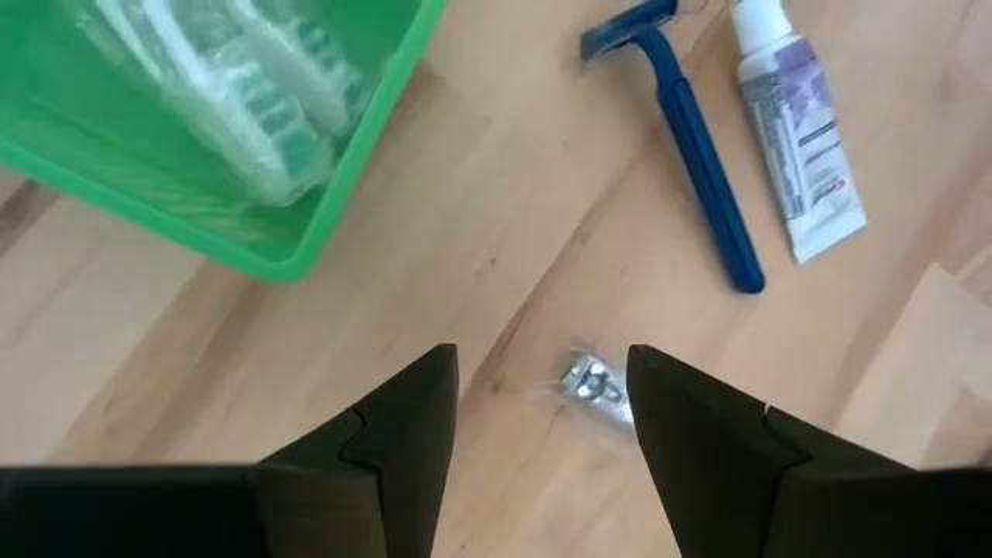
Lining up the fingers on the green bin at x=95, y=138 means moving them 13.2 cm left and 4.5 cm up.
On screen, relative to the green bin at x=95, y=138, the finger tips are lower.
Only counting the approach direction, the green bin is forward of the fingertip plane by 5.8 cm.
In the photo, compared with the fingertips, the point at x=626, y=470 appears lower.
